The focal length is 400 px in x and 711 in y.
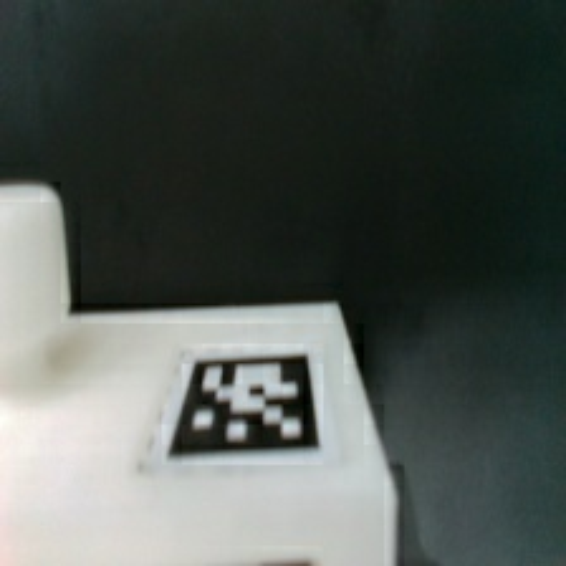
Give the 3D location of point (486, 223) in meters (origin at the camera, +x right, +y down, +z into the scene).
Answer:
(0.044, -0.007, 0.088)

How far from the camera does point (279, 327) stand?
83 millimetres

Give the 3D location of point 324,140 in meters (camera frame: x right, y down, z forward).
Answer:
(0.008, -0.017, 0.085)

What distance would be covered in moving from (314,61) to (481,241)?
4.3 centimetres

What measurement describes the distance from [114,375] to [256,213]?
0.034 m

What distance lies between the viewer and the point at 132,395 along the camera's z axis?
2.63 inches

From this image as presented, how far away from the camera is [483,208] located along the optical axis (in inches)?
3.43

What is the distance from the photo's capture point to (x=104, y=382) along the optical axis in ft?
0.228

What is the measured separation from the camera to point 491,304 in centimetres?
9.0

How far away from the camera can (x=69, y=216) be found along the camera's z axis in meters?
0.087

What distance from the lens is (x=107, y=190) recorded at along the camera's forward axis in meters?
0.087

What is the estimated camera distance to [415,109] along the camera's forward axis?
0.084m

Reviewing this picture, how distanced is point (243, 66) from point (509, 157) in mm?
57

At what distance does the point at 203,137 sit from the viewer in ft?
0.279

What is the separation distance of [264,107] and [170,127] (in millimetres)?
20

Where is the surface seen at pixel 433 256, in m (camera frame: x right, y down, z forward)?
(0.032, -0.003, 0.089)

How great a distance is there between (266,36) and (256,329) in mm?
34

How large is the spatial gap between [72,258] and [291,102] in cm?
5.2
